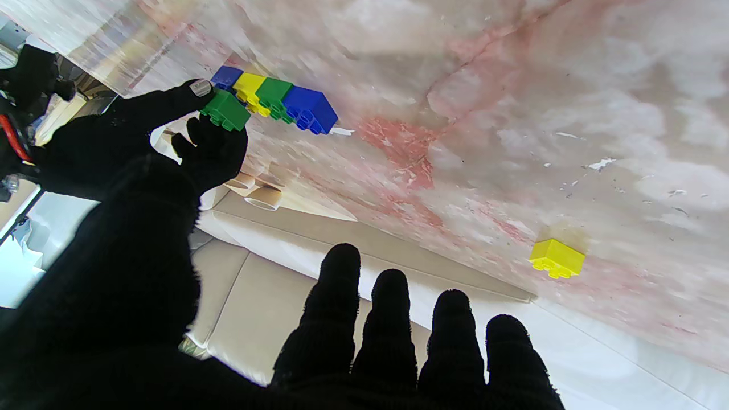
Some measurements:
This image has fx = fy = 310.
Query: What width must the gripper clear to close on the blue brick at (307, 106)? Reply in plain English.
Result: Just about 1.7 inches.
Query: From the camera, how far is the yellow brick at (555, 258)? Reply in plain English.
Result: It's about 10.6 inches away.
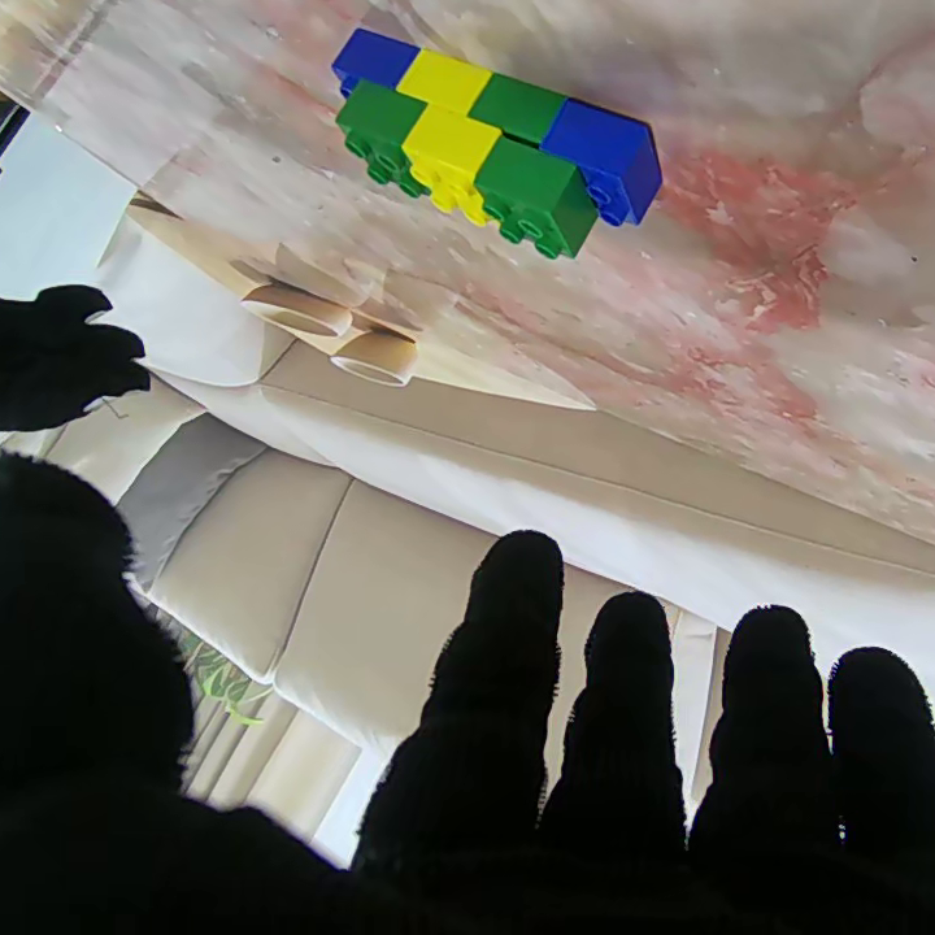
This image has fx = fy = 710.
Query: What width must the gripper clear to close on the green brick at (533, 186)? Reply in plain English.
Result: Just about 1.6 inches.
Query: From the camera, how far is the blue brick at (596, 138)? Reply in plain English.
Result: It's about 8.9 inches away.
